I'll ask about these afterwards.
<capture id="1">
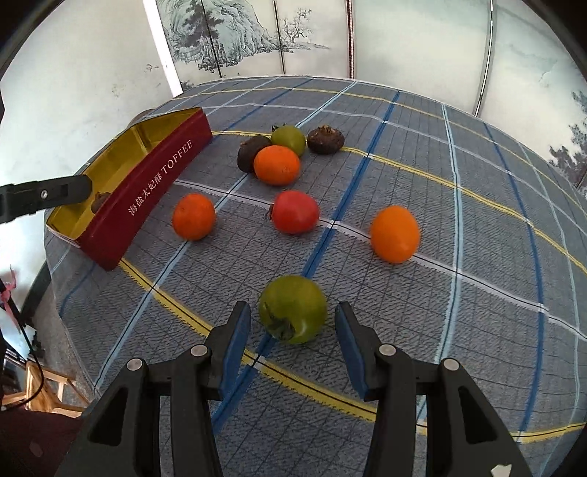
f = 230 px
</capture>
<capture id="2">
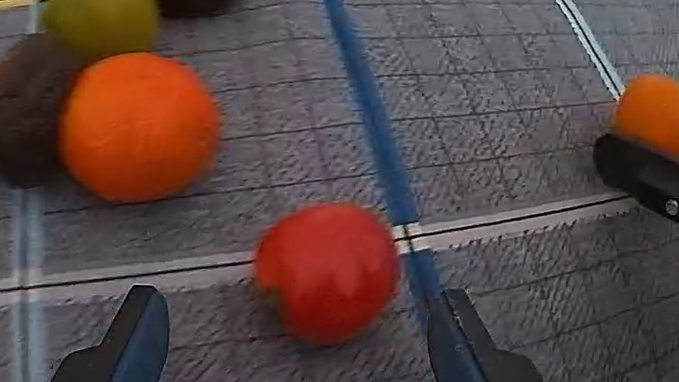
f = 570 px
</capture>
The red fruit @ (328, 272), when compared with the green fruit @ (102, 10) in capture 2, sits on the right.
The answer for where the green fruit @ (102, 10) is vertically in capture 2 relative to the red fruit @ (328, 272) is up.
